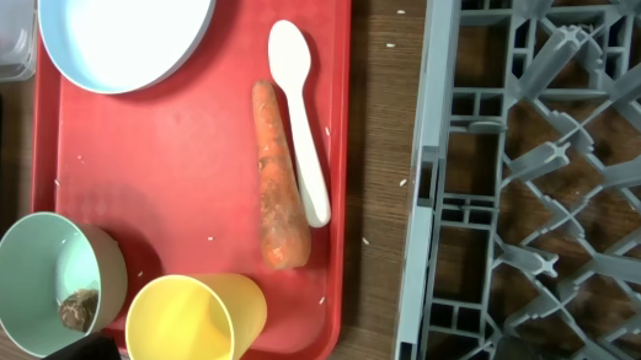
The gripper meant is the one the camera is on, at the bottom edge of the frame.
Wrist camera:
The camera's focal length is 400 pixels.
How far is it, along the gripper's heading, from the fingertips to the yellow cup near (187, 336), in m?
0.155 metres in the pointing direction.
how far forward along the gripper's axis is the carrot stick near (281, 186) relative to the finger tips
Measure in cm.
It's 19.2 centimetres.
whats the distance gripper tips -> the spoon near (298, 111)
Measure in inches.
My estimate: 9.1 inches.
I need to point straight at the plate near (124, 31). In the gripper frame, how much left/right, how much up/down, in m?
The sideways and vertical offset from the gripper's axis to the plate near (124, 31) is 0.164 metres left and 0.068 metres up.
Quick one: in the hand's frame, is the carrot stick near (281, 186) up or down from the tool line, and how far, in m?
Go 0.033 metres down.
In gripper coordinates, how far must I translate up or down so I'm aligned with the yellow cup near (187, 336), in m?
It's 0.136 metres down in the gripper's frame.
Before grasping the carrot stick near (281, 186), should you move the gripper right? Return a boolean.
false
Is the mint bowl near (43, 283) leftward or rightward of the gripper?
That's left.
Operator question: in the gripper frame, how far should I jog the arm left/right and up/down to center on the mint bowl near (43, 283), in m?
Move the gripper 0.245 metres left and 0.147 metres down.
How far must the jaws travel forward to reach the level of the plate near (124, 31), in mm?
Roughly 319 millimetres ahead of the tips.
